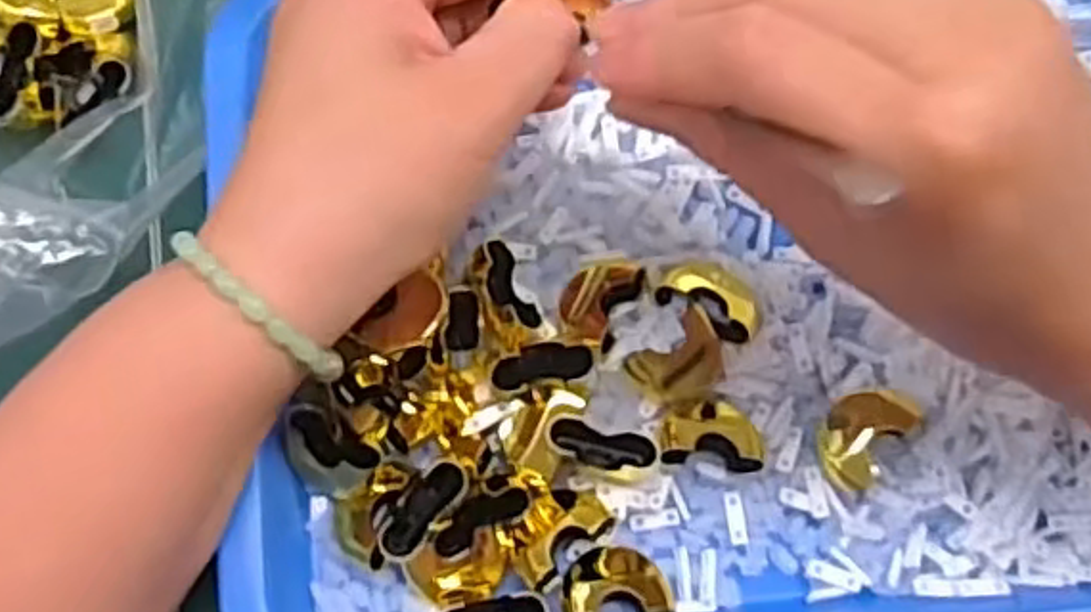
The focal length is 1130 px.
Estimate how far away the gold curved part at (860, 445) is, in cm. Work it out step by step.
Endpoints: (908, 397), (829, 484)
True size ≈ 3.2 cm
Apparent size = √((908 − 829)² + (484 − 397)²) = 118 px
Depth = focal length × true size ÷ apparent size = 1130 × 3.2 ÷ 118 = 30.6 cm
